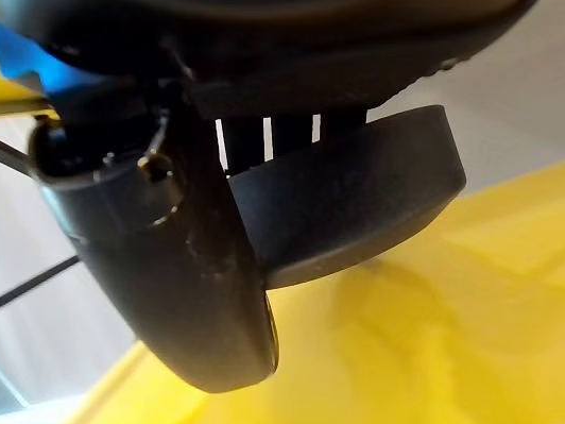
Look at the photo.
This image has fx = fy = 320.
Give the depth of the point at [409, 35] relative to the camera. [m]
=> The point at [409, 35] sits about 0.054 meters away.
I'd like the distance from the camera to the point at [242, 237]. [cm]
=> Somewhere near 6.9 centimeters.
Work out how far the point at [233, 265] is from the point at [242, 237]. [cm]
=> I'd say 0.7 centimeters.
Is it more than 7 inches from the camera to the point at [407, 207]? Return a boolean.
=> false
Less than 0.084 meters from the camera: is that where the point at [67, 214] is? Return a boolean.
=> true
